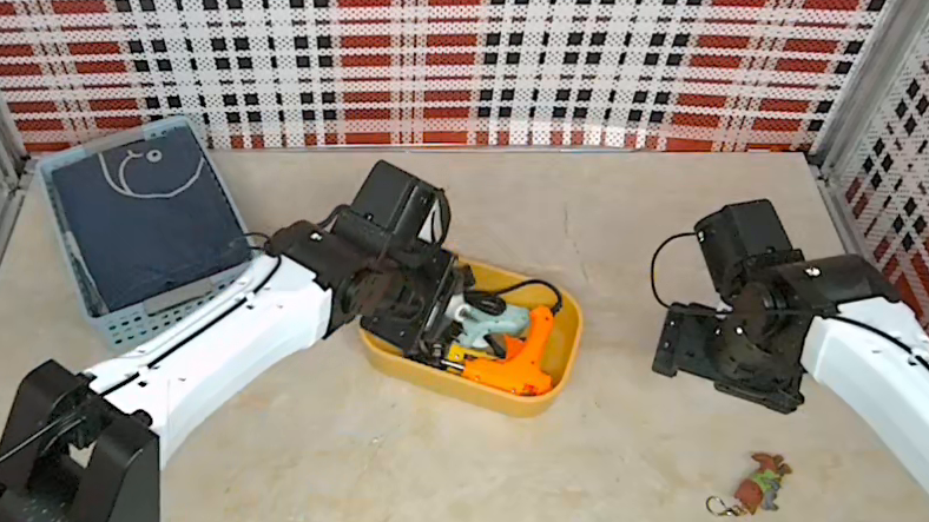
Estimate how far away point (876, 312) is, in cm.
56.9
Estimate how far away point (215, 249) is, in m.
1.05
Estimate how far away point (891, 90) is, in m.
1.14
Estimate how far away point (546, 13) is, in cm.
111.9
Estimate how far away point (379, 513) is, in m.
0.91
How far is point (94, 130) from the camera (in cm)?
125.5
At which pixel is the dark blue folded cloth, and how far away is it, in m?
(144, 218), 1.082 m
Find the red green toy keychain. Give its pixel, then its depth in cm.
(759, 491), 90.4 cm
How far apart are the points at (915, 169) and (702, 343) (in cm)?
53.5
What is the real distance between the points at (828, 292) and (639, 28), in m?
0.63
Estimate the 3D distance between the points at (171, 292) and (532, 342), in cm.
41.3
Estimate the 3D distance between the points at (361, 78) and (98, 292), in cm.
46.0
